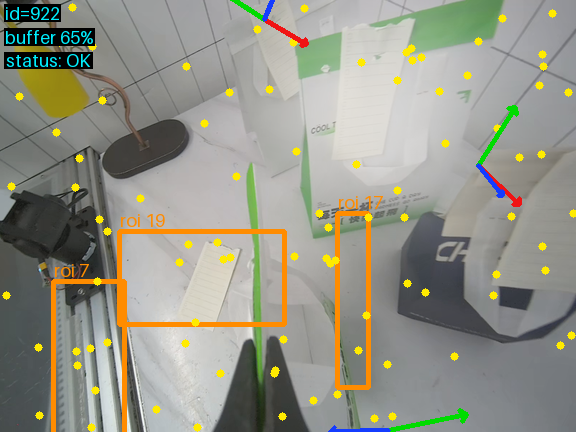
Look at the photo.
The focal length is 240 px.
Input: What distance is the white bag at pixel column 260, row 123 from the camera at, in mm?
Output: 431 mm
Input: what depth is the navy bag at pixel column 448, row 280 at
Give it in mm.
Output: 267 mm
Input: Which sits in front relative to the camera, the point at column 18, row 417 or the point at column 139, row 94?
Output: the point at column 18, row 417
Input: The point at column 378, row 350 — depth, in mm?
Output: 353 mm
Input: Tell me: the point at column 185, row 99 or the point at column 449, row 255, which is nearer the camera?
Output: the point at column 449, row 255
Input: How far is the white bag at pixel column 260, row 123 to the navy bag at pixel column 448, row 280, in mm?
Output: 343 mm
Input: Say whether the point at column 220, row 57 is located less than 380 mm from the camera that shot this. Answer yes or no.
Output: no
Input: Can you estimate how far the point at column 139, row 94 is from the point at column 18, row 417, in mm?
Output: 635 mm
